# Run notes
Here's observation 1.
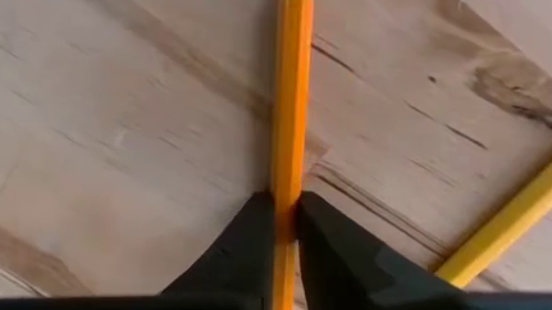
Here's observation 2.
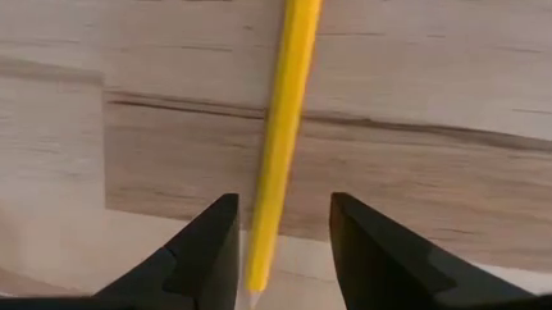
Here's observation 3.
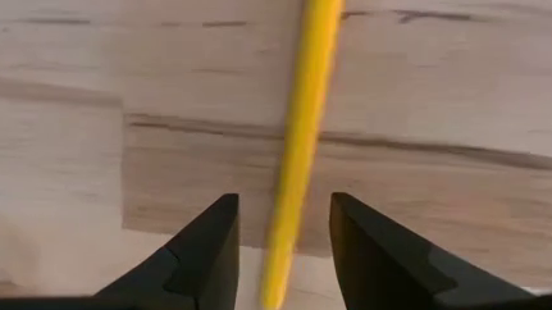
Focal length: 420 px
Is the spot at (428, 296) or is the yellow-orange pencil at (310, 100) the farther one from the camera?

The yellow-orange pencil at (310, 100)

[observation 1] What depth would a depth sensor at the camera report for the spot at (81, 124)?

10.2 centimetres

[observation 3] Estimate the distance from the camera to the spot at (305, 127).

10.9 centimetres

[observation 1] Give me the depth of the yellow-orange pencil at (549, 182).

10.8 centimetres

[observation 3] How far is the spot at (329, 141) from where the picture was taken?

11.4 centimetres

